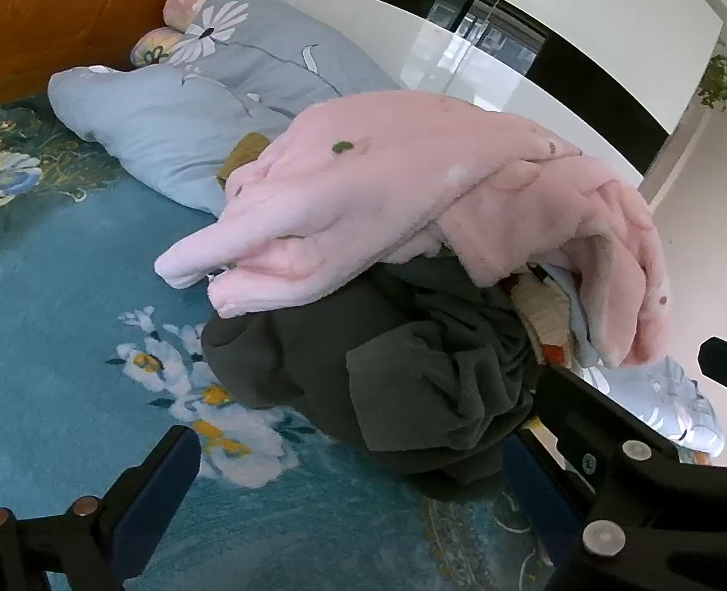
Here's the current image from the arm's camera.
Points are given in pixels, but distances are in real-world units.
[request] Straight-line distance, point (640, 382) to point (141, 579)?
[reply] 784 millimetres
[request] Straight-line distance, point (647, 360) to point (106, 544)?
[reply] 366 millimetres
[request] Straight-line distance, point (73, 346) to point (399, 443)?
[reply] 257 millimetres
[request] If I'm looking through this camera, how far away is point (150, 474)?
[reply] 71 millimetres
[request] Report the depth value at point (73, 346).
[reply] 216 millimetres
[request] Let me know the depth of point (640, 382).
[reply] 543 millimetres
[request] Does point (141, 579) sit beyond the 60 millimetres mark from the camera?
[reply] yes
